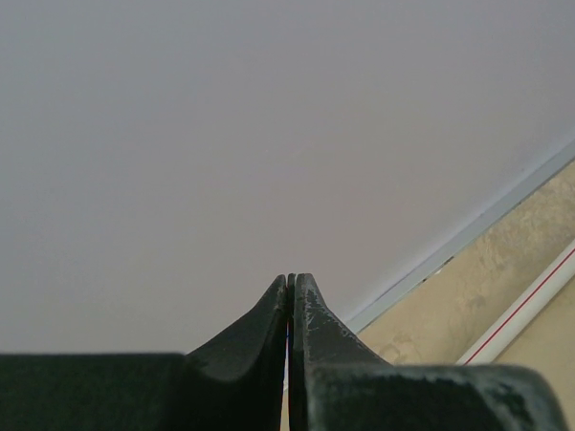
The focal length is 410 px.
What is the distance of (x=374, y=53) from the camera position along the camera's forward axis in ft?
1.284

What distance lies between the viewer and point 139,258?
0.408 m

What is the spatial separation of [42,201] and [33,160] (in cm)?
3.7

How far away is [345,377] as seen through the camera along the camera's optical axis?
32 mm

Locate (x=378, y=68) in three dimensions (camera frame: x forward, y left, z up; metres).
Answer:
(0.400, -0.090, 0.145)

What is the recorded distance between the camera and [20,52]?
11.19 inches

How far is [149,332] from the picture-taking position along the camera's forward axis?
46.0 centimetres

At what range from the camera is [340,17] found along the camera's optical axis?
14.23 inches

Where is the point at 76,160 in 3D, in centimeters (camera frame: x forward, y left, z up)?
(33.9, 16.8, 4.4)

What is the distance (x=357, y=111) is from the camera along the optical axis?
0.416 m

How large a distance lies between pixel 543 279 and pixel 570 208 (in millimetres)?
119

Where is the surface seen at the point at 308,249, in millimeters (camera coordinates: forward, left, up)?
(486, -26, -41)

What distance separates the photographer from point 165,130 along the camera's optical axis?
35.4cm

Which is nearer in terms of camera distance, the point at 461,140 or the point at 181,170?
the point at 181,170

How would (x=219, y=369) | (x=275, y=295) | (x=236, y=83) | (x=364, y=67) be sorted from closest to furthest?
(x=219, y=369) < (x=275, y=295) < (x=236, y=83) < (x=364, y=67)

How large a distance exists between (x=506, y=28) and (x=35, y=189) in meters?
0.487

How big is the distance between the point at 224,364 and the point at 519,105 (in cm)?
55.0

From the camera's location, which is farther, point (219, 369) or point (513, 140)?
point (513, 140)

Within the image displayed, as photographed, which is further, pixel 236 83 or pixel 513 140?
pixel 513 140

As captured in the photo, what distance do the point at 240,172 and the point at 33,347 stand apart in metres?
0.263

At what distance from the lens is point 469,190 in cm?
54.3

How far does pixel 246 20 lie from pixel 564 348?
44.8 centimetres

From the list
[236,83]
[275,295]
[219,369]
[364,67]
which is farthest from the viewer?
[364,67]
